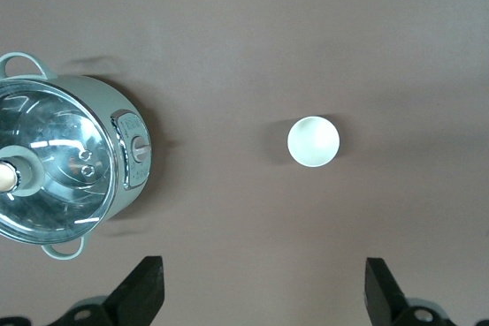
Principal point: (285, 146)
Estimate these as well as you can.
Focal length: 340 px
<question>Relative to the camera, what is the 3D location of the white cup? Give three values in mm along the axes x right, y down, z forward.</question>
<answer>[43, -9, 532]</answer>
